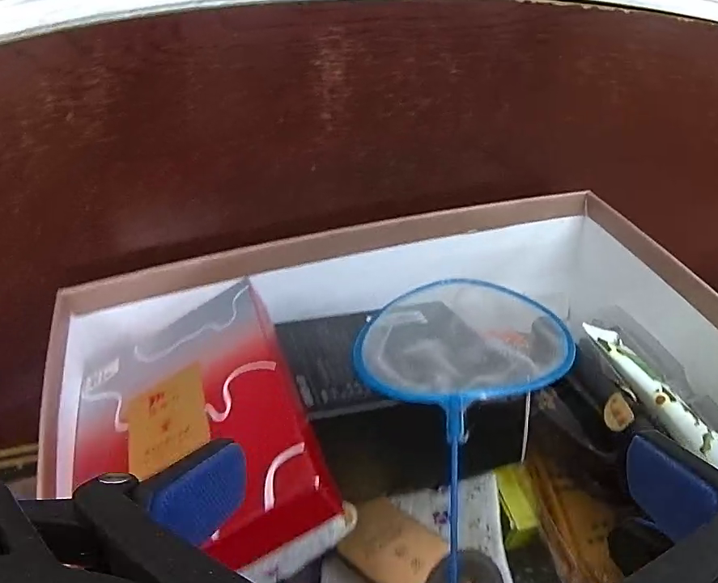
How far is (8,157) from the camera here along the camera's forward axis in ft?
0.802

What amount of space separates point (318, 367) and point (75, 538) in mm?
176

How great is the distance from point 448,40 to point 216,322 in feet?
0.587

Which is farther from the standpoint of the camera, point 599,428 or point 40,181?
point 40,181

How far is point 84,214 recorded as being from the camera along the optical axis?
0.272 metres

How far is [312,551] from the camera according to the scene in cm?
20.1

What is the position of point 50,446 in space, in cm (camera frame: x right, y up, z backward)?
(-11.9, -5.8, -20.4)

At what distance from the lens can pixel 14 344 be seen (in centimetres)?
29.0

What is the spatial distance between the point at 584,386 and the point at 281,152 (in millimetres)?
179

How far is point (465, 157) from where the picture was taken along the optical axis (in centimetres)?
32.6

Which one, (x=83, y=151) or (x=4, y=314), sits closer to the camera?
(x=83, y=151)

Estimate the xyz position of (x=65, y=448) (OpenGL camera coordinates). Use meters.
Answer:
(-0.121, -0.062, -0.219)

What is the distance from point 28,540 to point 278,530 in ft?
0.357

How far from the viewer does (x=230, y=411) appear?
0.691 ft

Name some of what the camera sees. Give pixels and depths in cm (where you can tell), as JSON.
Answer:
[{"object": "red box", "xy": [219, 387], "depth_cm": 22.4}, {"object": "little blue net", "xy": [464, 351]}]

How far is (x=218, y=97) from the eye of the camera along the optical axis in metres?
0.267

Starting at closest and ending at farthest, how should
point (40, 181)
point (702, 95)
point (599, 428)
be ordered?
point (599, 428)
point (40, 181)
point (702, 95)

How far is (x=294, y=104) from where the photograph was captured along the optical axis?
0.925 feet
